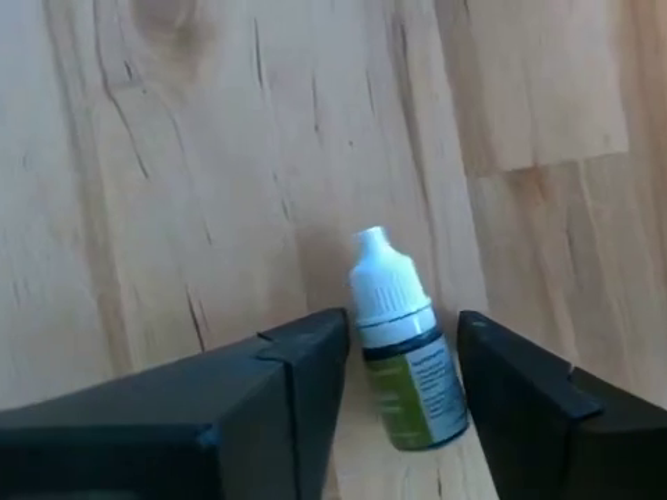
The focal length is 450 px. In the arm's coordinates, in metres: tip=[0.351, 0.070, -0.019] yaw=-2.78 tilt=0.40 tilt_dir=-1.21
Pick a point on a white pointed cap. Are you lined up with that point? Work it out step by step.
White pointed cap: at (388, 285)
Going straight down, the gripper lands at: (408, 327)
Gap right in the picture ≈ -0.007 m
Gap up in the picture ≈ 0.011 m
Picture right, in the arm's axes = (cos(yaw), sin(yaw)) = (cos(-2.78), sin(-2.78)) = (-0.935, -0.354)
Picture up, in the arm's axes = (-sin(yaw), cos(yaw)) = (0.354, -0.935)
Move = gap right × picture right + gap up × picture up = -0.007 × (-0.935, -0.354) + 0.011 × (0.354, -0.935) = (0.010, -0.008) m
Goal = tip + move = (0.351, 0.070) + (0.010, -0.008) = (0.361, 0.062) m
Distance to move = √(0.010² + (-0.008)²) = 0.013 m
Lined up (within 0.02 m)? 0.013 < 0.02, so yes
